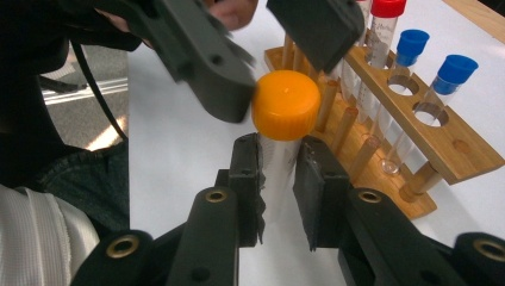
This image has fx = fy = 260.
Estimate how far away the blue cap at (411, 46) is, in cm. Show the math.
Physical span ~ 1.5 cm
Endpoints: (400, 41), (421, 52)
Apparent span = sqrt((421 - 400)**2 + (52 - 41)**2) = 24 px
Depth = focal length * physical span / apparent span = 260 * 1.5 / 24 = 16.2 cm
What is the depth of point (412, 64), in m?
0.174
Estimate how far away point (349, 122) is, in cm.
19.8
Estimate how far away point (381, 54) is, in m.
0.195
